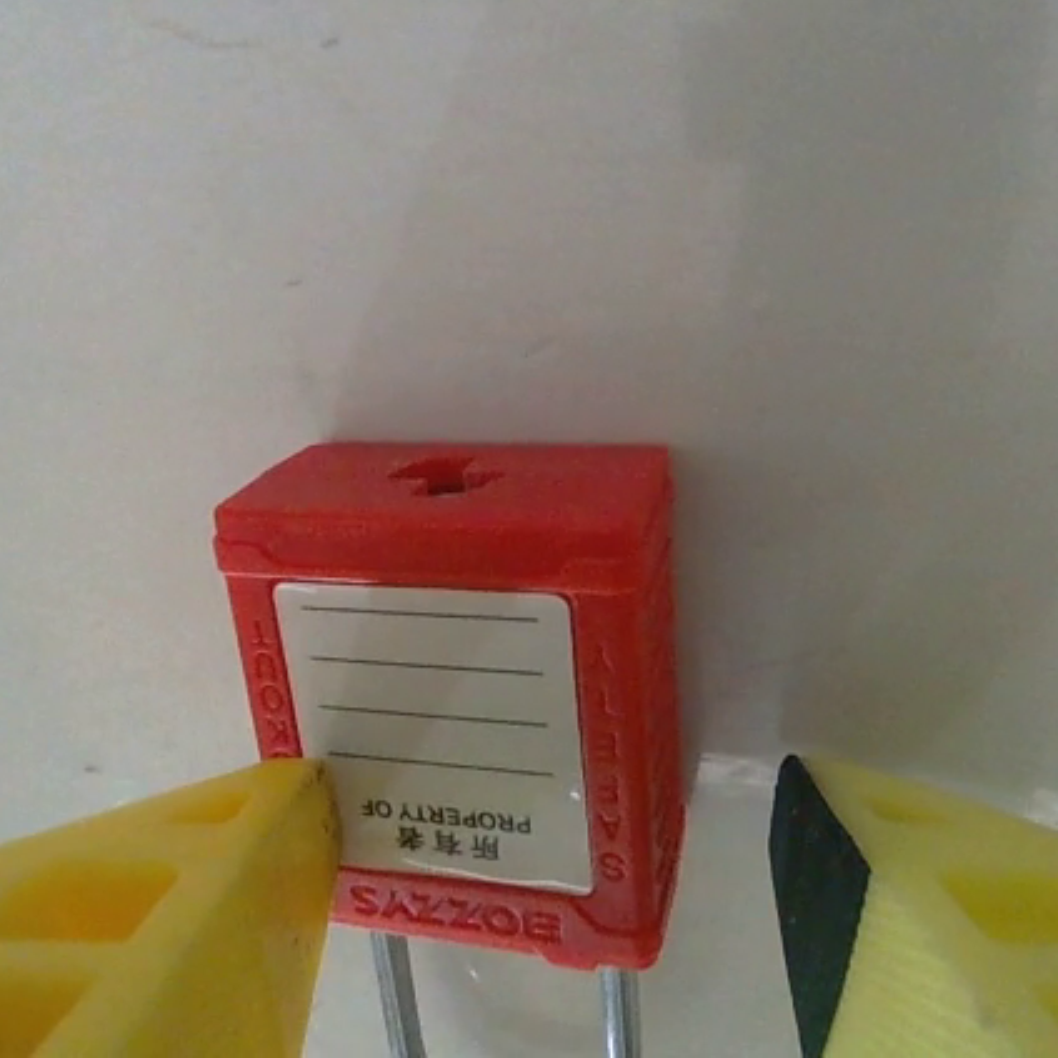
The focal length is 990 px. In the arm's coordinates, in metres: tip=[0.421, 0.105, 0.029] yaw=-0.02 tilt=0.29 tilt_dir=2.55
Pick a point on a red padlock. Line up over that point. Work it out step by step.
Red padlock: at (461, 659)
Spot straight below the gripper: (557, 809)
Error right in the image ≈ -0.007 m
Error up in the image ≈ 0.019 m
Image right, in the arm's axes = (cos(yaw), sin(yaw)) = (cos(-0.02), sin(-0.02)) = (1.000, -0.020)
Image up, in the arm's axes = (-sin(yaw), cos(yaw)) = (0.020, 1.000)
Move = error right · image right + error up · image up = -0.007 · (1.000, -0.020) + 0.019 · (0.020, 1.000) = (-0.007, 0.019) m
Goal = tip + move = (0.421, 0.105) + (-0.007, 0.019) = (0.414, 0.124) m
Distance to move = √((-0.007)² + 0.019²) = 0.02025 m
Lined up before moving (within 0.02 m)? 0.02025 ≥ 0.02, so no
